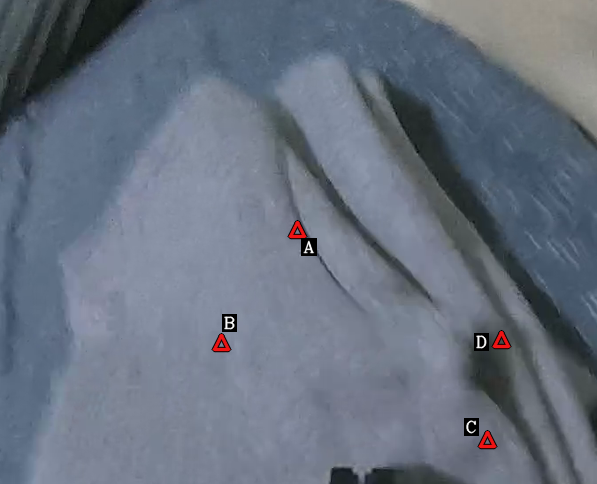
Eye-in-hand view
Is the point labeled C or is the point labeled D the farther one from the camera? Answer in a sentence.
Seen from the camera, of the point labeled C and the point labeled D the further one is the point labeled D.
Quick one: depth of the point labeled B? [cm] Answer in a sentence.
Relative to the camera, the point labeled B sits at a depth of 21.7 cm.
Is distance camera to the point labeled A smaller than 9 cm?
No
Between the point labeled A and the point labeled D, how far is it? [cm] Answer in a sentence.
Going straight from the point labeled D to the point labeled A covers 9.2 cm.
